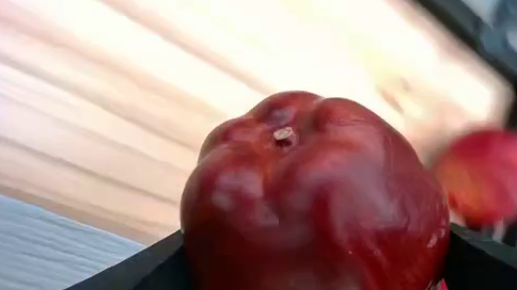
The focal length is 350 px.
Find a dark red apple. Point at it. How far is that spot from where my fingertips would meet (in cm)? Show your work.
Where the fingertips would meet: pixel (328, 235), depth ≈ 10.9 cm
Dark red apple: pixel (312, 222), depth ≈ 7.3 cm
Ahead = object depth − fingertip depth = 7.3 − 10.9 = -3.6 cm
Right of the fingertips ≈ -0.7 cm
Down from the fingertips ≈ -0.9 cm
Total distance = √(ahead² + right² + down²) = √((-3.6)² + (-0.7)² + (-0.9)²) = 3.8 cm
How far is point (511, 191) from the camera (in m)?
0.26
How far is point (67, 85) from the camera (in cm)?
19.7
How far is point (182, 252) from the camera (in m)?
0.09
